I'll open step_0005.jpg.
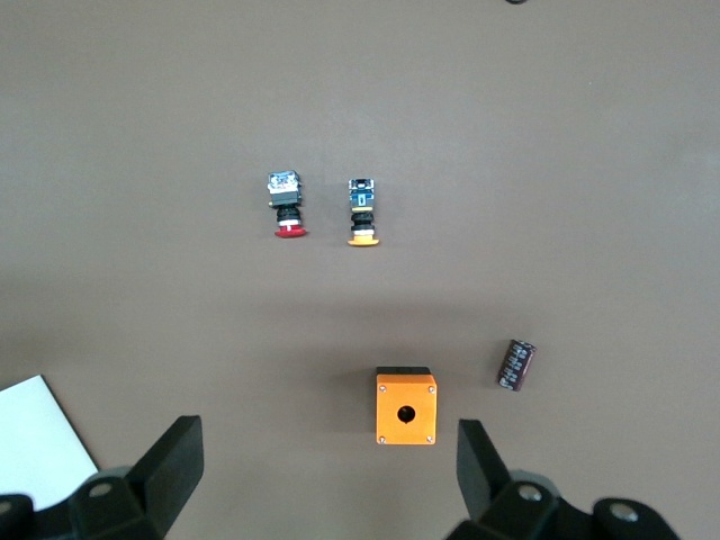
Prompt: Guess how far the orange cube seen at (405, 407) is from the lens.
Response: 53.8 cm

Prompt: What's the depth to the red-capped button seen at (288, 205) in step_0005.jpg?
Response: 53.7 cm

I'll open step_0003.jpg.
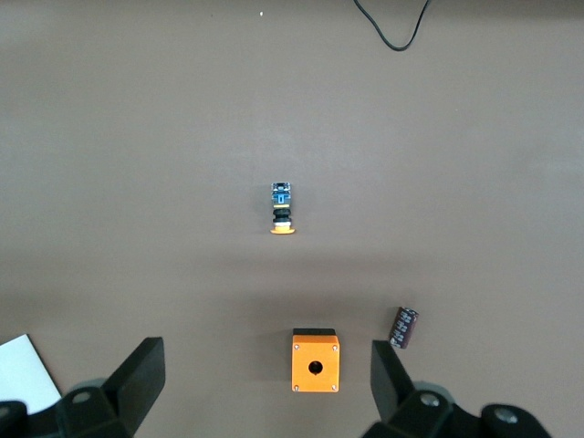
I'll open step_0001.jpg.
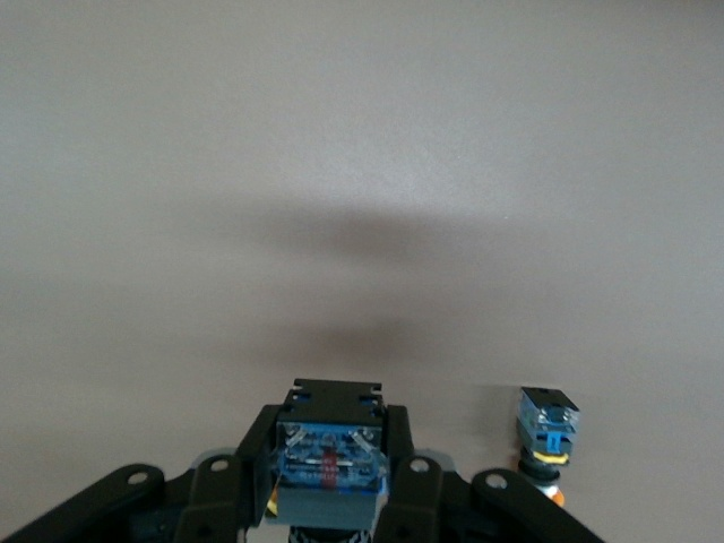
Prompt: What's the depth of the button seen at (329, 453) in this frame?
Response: 13.9 cm

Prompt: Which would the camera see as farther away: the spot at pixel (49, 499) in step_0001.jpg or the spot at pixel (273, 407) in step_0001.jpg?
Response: the spot at pixel (49, 499) in step_0001.jpg

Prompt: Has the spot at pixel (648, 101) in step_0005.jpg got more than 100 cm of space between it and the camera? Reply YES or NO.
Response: NO

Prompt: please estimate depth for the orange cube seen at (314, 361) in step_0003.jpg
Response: 55.0 cm

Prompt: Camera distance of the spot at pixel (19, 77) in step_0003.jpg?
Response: 57.3 cm

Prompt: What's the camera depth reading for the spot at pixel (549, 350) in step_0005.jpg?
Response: 57.8 cm

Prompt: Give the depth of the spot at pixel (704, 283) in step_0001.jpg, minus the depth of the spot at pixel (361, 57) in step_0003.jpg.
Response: -25.8 cm

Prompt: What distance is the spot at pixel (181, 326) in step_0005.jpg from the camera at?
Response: 58.0 cm

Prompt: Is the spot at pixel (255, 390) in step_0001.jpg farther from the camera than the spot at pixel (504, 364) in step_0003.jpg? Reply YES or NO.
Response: NO

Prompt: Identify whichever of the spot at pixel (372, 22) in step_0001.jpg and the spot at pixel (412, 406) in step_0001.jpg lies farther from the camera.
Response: the spot at pixel (412, 406) in step_0001.jpg

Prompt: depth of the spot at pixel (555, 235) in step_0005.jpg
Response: 56.0 cm

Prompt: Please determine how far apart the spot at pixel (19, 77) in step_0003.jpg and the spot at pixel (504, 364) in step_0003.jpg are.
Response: 94.3 cm

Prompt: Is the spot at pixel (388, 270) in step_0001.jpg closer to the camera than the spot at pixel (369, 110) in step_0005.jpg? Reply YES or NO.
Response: YES

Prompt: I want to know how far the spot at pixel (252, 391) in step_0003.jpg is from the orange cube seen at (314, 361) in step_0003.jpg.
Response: 14.1 cm

